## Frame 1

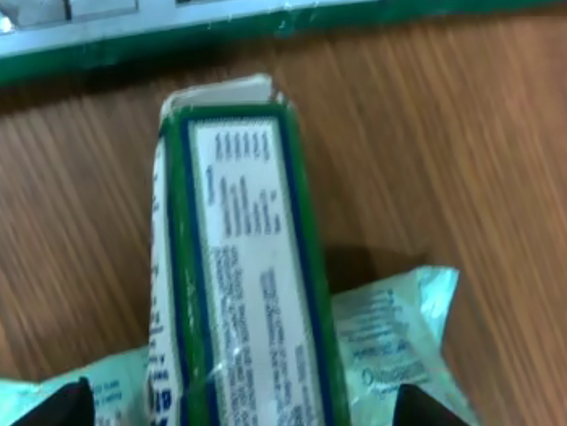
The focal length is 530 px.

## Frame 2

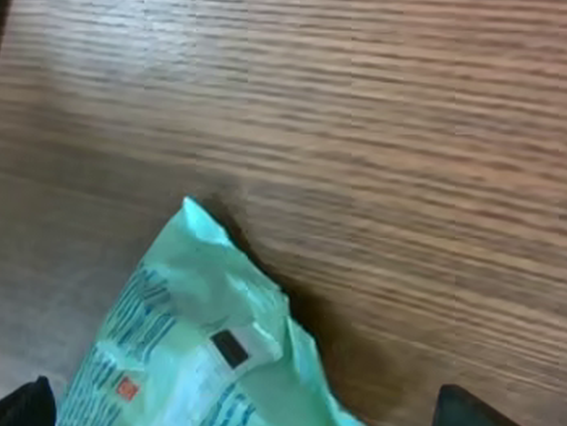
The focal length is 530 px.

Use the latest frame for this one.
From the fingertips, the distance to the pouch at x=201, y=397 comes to 31mm.
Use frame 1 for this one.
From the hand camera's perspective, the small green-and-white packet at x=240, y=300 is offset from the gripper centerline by 19mm up.
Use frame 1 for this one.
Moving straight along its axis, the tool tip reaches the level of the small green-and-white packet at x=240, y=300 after 6mm.
